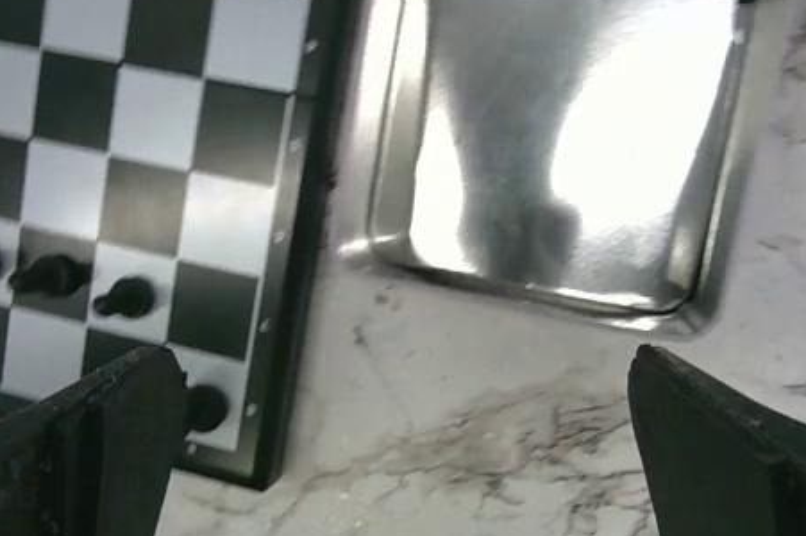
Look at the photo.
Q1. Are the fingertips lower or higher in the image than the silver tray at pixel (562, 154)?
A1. In the image, the fingertips appear lower than the silver tray at pixel (562, 154).

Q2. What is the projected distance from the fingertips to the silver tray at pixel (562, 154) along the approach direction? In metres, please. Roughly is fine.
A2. Still 0.12 m.

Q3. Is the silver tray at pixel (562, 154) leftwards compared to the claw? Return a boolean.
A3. False

